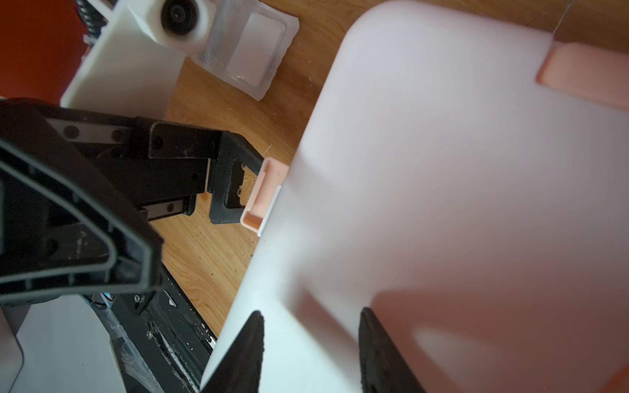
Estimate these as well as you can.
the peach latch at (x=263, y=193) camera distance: 15 cm.
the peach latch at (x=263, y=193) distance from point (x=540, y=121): 12 cm.
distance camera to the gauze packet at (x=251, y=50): 29 cm.
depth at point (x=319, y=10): 27 cm.
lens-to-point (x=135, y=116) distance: 14 cm.
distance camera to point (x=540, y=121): 8 cm.
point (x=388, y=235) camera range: 10 cm.
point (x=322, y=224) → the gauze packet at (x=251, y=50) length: 27 cm.
